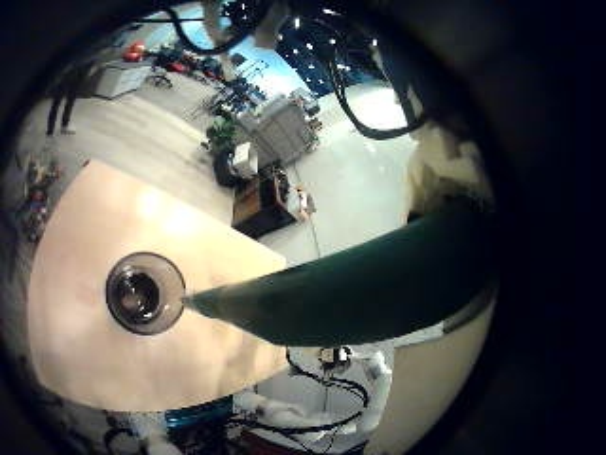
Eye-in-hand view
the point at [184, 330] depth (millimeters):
402
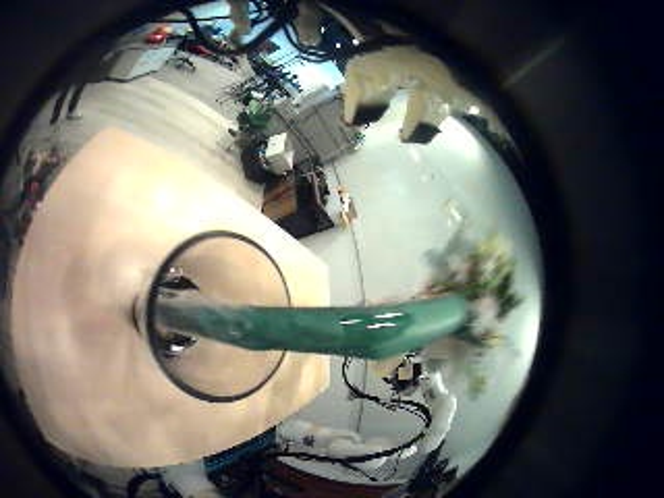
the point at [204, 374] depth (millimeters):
110
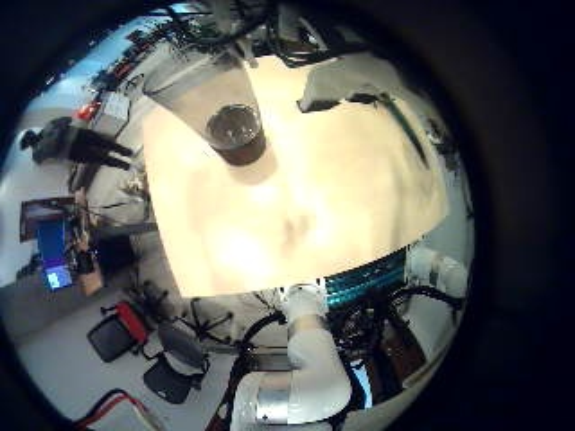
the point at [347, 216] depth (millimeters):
252
